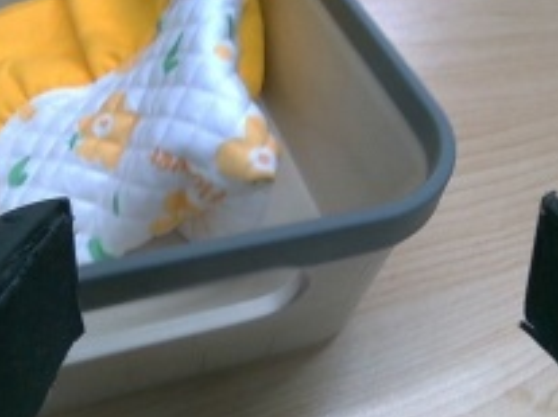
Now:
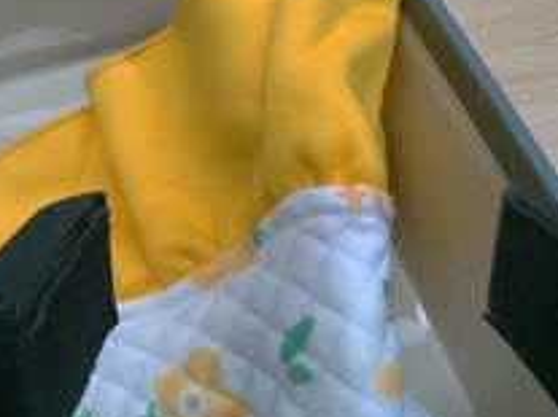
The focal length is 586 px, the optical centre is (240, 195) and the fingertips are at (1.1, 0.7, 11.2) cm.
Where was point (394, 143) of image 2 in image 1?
[271, 36]
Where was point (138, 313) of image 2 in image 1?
[74, 95]
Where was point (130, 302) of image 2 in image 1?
[70, 90]
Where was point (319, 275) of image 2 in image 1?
[190, 13]
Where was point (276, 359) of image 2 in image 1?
[160, 72]
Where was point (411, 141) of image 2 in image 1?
[282, 34]
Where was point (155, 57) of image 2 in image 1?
out of view
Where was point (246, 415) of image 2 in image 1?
[139, 120]
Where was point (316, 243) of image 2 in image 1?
out of view
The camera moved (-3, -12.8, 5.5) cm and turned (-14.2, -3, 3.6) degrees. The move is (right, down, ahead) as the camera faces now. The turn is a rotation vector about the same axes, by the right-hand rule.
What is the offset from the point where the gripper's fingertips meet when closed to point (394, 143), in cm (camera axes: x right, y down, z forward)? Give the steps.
In image 1: (271, 36)
Lens distortion: small
Without the rotation = (271, 36) rotated by (14.2, 3, -3.6) degrees = (291, -139)
Parallax in y = -139 - 143 = -282 px
Pixels from centre = -139 - 195 = -334 px
Depth = (focal length * move down - pixels from centre * move ahead) / parallax = (586 * (-12.8) - (-334) * 5.5) / (-282) = (-7500.8 - (-1837)) / (-282) = -5663.8 / (-282) = 20.1 cm
Right of the camera = (x - centre x) * depth / focal length = (394 - 240) * 20.1 / 586 = 5.3 cm
Down from the camera = (y - centre y) * depth / focal length = (143 - 195) * 20.1 / 586 = -1.8 cm
From the fingertips = (right, down, depth) - fingertips = (5.3, -1.8, 20.1) - (1.1, 0.7, 11.2) = (4.2, -2.5, 8.9) cm
Would closing now pinch that exact spot? no
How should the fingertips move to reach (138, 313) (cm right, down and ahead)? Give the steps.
In image 1: (74, 95)
Lens distortion: small
Without the rotation = (74, 95) rotated by (14.2, 3, -3.6) degrees = (85, -51)
Parallax in y = -51 - 313 = -364 px
Pixels from centre = -51 - 195 = -246 px
Depth = (focal length * move down - pixels from centre * move ahead) / parallax = (586 * (-12.8) - (-246) * 5.5) / (-364) = (-7500.8 - (-1353)) / (-364) = -6147.8 / (-364) = 16.9 cm
Right of the camera = (x - centre x) * depth / focal length = (138 - 240) * 16.9 / 586 = -2.9 cm
Down from the camera = (y - centre y) * depth / focal length = (313 - 195) * 16.9 / 586 = 3.4 cm
From the fingertips = (right, down, depth) - fingertips = (-2.9, 3.4, 16.9) - (1.1, 0.7, 11.2) = (-4.0, 2.7, 5.7) cm
Would closing now pinch that exact spot? no
